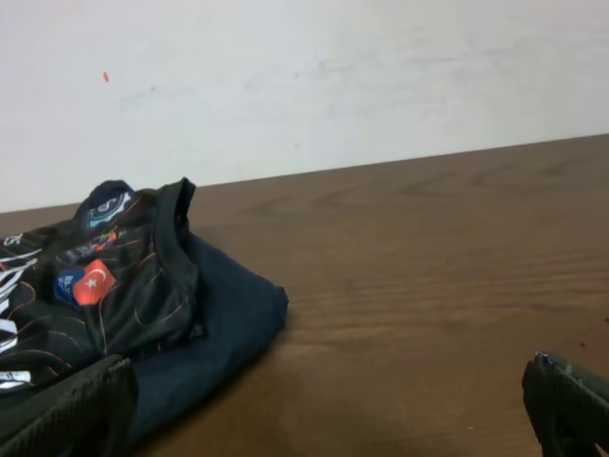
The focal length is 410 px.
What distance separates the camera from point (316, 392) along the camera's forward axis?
0.291 metres

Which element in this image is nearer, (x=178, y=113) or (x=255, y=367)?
(x=255, y=367)

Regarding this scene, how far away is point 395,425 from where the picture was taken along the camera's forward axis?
0.859ft

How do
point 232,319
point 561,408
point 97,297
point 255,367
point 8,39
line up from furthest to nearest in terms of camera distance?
point 8,39 > point 255,367 > point 232,319 > point 97,297 > point 561,408

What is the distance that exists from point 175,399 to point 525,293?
0.290 m

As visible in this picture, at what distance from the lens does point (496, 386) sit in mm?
274

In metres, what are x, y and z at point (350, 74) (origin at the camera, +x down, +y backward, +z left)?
(-0.210, -0.559, -0.064)

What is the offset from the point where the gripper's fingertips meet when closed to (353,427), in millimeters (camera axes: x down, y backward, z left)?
(95, -170, -27)

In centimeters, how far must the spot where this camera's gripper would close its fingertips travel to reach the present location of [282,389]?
22.0

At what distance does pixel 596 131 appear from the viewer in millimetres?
618

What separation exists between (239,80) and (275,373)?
1.304 ft

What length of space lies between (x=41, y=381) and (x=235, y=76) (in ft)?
1.389

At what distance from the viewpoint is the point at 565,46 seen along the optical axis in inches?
21.82

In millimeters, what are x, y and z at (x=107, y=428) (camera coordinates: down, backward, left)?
(41, -87, 41)

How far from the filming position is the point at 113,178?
614 mm

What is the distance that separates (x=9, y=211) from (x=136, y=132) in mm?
234

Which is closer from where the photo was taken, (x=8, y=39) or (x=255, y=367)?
(x=255, y=367)

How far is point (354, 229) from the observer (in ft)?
1.550

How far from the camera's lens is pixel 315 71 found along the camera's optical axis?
555mm

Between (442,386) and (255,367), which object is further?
(255,367)

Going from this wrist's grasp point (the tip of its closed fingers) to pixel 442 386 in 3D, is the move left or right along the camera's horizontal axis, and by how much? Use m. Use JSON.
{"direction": "right", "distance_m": 0.091}

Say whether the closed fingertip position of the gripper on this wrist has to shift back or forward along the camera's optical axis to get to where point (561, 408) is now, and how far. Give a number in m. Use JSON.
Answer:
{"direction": "back", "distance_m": 0.018}

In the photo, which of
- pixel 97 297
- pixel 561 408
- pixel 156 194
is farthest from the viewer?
pixel 156 194

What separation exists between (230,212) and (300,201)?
9.2 centimetres

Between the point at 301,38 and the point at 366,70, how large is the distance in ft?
0.314

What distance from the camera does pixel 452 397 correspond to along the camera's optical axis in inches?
10.72

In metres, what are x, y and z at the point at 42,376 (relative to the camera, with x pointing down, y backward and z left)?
(0.088, -0.253, 0.155)
